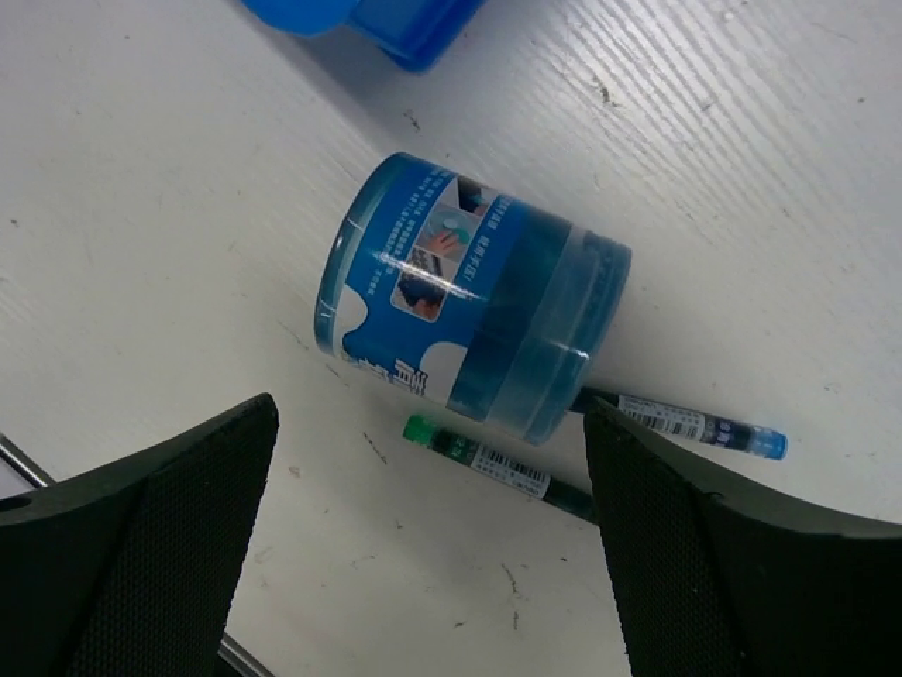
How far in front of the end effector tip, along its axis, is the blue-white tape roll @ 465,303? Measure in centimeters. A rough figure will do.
1 centimeter.
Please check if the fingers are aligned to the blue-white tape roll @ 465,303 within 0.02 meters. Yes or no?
No.
